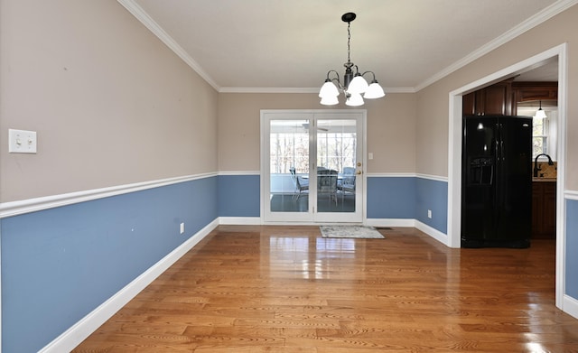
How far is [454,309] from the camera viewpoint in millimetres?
2070

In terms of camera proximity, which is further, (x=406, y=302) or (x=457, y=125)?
(x=457, y=125)

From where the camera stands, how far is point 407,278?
2.62 m

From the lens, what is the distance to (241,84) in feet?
14.3

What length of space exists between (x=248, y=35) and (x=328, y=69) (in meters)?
1.30

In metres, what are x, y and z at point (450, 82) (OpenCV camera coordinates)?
(2.13, -1.24, 3.60)

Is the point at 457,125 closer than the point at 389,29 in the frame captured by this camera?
No

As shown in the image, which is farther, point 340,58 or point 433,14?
point 340,58

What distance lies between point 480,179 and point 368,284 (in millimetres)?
2243

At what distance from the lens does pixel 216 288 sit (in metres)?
2.39

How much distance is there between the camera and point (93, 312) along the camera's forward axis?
5.84ft

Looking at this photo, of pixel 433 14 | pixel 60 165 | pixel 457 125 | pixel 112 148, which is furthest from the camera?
pixel 457 125

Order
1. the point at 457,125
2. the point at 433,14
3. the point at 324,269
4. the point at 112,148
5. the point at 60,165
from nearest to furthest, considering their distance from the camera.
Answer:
1. the point at 60,165
2. the point at 112,148
3. the point at 433,14
4. the point at 324,269
5. the point at 457,125

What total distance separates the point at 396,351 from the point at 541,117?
4.94 meters

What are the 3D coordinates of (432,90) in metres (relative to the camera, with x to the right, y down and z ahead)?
(2.13, -1.28, 4.06)

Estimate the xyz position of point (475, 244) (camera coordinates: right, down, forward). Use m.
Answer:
(2.42, 0.88, 3.55)

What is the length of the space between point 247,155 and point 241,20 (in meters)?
2.54

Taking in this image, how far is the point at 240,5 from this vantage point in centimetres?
219

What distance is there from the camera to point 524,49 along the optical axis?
2.49 metres

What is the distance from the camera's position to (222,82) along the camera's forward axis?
168 inches

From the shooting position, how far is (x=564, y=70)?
6.82ft

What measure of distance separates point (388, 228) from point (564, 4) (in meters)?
3.29

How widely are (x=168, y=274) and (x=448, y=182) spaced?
354cm
